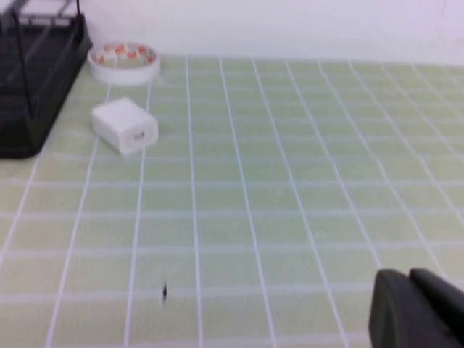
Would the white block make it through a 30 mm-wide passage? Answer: no
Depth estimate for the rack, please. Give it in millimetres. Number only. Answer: 568
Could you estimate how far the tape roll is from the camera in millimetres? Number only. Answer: 601
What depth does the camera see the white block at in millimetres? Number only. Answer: 437
